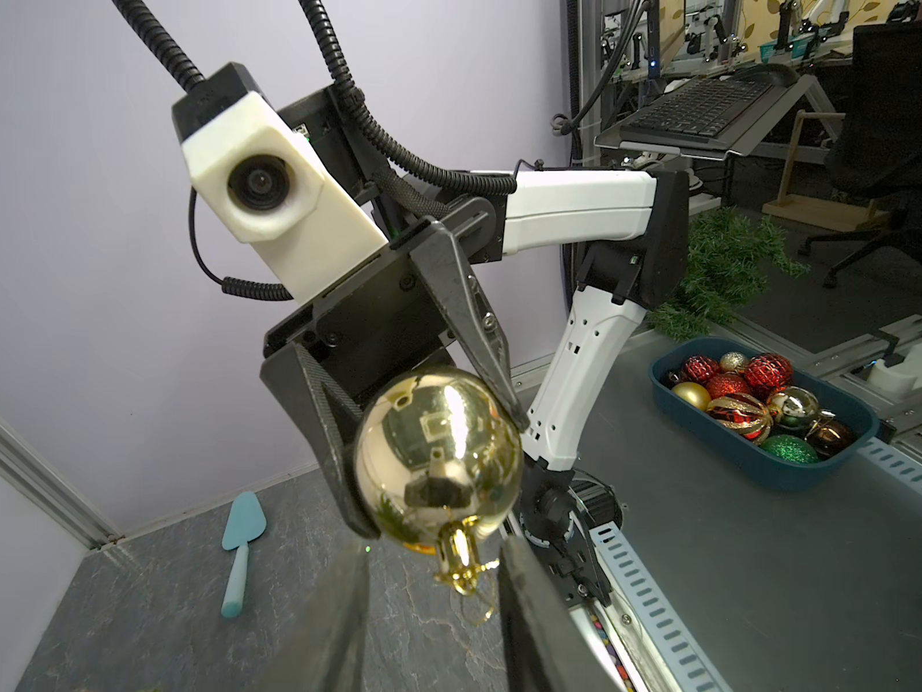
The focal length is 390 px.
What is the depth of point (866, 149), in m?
1.726
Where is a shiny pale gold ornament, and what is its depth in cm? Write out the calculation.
Pixel: (438, 448)
Endpoints: (372, 403), (503, 519)
Span in the image = √((503 - 372)² + (519 - 403)²) = 175 px
Real span ≈ 4.8 cm
Depth = focal length × real span / span in the image = 390 × 4.8 / 175 = 10.7 cm
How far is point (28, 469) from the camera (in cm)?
64.6
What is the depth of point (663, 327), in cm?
76.9
